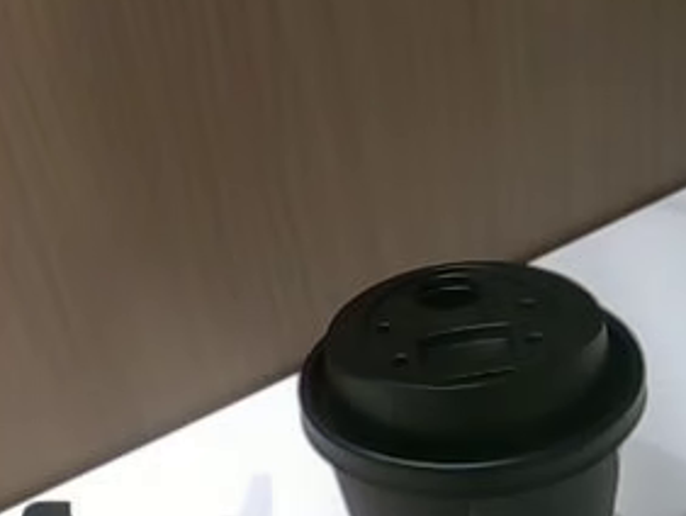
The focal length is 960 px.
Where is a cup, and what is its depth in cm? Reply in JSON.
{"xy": [473, 390], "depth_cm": 20.6}
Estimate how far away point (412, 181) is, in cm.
43.7
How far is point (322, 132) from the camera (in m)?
0.405
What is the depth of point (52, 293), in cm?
37.4
